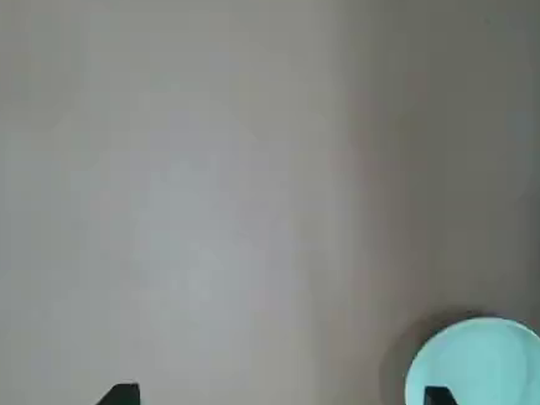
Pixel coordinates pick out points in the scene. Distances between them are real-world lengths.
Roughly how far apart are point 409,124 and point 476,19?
0.135 meters

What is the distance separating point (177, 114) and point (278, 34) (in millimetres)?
144

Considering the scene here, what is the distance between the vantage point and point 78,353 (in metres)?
0.623

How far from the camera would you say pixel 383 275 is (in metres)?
0.588

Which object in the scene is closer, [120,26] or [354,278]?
[120,26]

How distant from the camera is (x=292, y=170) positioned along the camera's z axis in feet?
1.868

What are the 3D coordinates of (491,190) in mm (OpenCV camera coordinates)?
(268, -15, 564)

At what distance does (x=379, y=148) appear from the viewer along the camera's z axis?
56.1 centimetres

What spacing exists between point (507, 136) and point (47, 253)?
56.8 cm

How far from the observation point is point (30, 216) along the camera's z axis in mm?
593

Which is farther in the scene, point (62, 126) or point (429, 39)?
point (62, 126)

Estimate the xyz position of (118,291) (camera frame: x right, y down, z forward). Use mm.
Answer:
(-187, 111, 605)

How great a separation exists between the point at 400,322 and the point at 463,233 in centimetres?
13.9

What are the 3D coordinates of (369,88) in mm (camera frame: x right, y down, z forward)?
(114, -129, 549)

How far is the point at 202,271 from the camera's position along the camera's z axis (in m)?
0.596

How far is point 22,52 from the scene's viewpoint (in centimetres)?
55.9

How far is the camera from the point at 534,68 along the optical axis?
539 mm

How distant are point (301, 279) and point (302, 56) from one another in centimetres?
26.2

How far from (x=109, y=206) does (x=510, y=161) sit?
48.1 cm

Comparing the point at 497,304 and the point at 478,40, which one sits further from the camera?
the point at 497,304

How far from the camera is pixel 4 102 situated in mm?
570
